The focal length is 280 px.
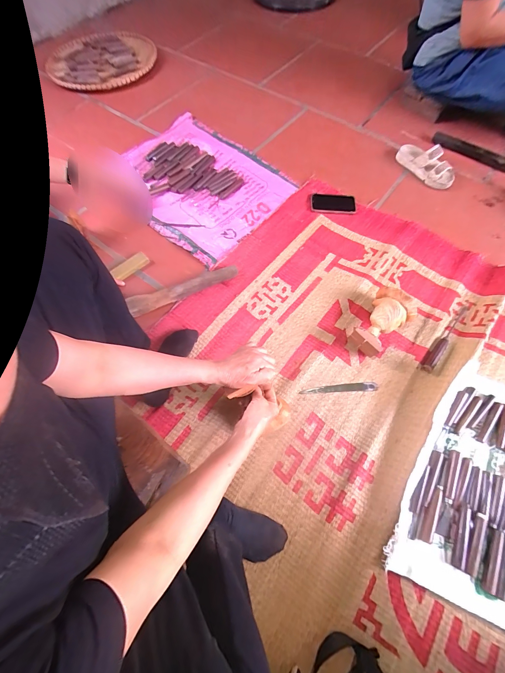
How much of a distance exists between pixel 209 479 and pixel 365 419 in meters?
0.42

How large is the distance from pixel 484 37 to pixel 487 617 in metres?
1.48

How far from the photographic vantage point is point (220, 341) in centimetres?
75.7

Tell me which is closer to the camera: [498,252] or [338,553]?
[338,553]

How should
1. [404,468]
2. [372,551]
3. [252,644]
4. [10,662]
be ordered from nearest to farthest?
1. [10,662]
2. [252,644]
3. [372,551]
4. [404,468]

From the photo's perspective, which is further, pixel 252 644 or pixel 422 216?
pixel 422 216

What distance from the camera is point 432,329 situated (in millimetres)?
747

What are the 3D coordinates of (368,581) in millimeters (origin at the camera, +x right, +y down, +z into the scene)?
(226, 478, 546)

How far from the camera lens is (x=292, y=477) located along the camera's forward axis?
628 mm

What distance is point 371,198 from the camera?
100.1 centimetres

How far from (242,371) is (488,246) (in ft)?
2.85

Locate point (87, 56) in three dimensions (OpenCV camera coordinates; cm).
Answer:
(-67.1, -113.3, 114.6)

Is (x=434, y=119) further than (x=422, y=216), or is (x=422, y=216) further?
(x=434, y=119)

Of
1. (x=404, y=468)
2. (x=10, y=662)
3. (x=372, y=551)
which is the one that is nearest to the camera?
(x=10, y=662)

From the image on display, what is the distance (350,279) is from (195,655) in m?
0.82

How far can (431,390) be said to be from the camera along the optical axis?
2.287 ft

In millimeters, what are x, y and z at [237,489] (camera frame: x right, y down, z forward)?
(-32, 335, 613)

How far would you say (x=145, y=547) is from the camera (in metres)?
0.31

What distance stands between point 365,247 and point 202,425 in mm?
709

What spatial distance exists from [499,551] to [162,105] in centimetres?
162.2

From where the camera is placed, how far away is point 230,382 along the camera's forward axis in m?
0.51

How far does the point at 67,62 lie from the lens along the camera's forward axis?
3.741 feet

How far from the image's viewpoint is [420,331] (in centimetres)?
75.4
